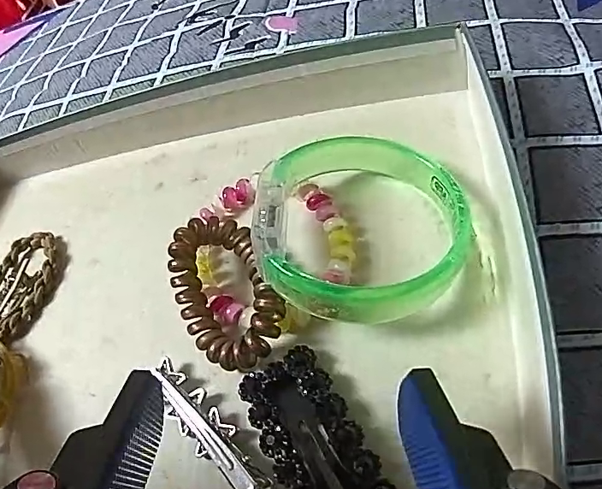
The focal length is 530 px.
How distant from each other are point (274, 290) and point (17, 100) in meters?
0.315

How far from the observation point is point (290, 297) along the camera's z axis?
163 millimetres

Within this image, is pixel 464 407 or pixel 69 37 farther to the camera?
pixel 69 37

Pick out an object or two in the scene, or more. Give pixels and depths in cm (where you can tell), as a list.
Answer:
- pink-yellow coil tie (336, 223)
- black beaded barrette (336, 487): 14.1 cm
- brown coil tie (225, 299)
- silver spiked clip (211, 436): 16.3 cm
- cream tray (88, 197): 25.6 cm

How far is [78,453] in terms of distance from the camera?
84 millimetres

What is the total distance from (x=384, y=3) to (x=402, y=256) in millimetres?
172

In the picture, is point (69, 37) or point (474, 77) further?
point (69, 37)

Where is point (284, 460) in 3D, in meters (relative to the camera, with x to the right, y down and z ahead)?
(-0.005, 0.065, 0.149)

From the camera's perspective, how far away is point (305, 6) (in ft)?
0.983

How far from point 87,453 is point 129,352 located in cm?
11.5

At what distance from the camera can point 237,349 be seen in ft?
0.563

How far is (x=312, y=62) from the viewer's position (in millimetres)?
218

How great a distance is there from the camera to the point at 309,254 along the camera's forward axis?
19.5 centimetres

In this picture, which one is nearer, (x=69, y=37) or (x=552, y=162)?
(x=552, y=162)

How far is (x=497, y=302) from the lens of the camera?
0.165 m

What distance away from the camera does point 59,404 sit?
0.626ft

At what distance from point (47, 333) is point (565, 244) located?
21.4cm

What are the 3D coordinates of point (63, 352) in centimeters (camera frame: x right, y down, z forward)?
(-10.1, 4.6, 20.5)
